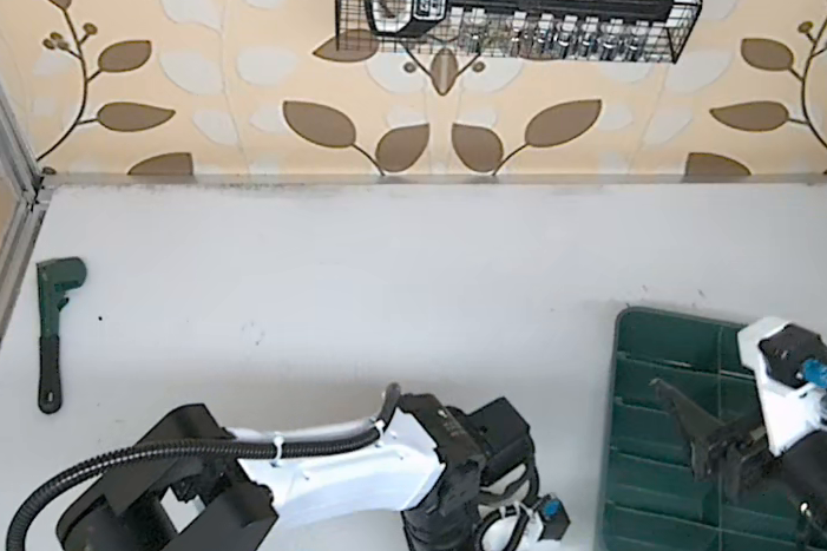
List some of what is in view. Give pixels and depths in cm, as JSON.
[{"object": "green handled tool", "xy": [48, 336], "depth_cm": 105.3}]
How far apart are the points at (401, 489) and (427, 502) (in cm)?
4.3
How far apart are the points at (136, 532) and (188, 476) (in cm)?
4.3
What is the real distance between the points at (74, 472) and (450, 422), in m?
0.31
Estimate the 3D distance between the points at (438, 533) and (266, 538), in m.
0.28
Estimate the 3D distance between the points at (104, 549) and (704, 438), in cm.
40.6
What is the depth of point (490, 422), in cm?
73.9
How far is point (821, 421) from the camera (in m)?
0.57
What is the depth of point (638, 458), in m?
0.89
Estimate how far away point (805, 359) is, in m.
0.55
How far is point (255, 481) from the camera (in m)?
0.50
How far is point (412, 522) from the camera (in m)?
0.74
